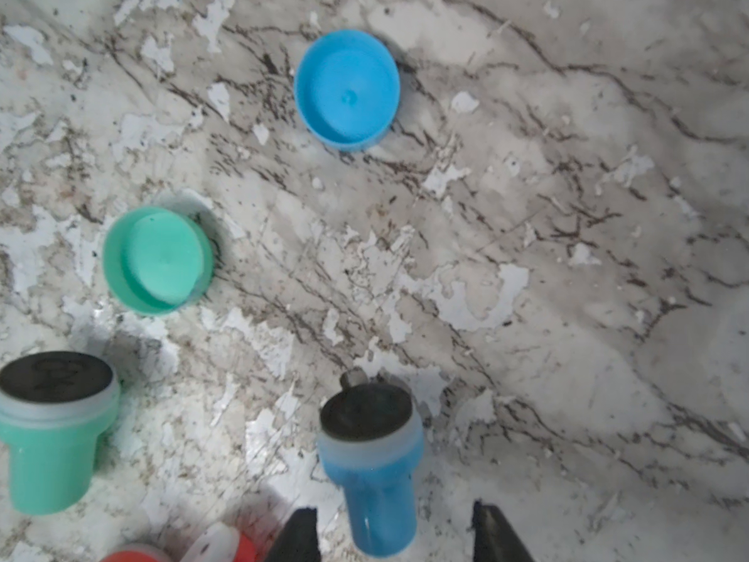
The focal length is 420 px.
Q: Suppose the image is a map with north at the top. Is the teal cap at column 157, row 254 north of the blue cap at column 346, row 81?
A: no
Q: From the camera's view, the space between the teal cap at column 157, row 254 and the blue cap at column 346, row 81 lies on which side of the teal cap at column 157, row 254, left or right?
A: right
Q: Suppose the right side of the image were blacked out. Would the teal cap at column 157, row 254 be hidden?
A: no
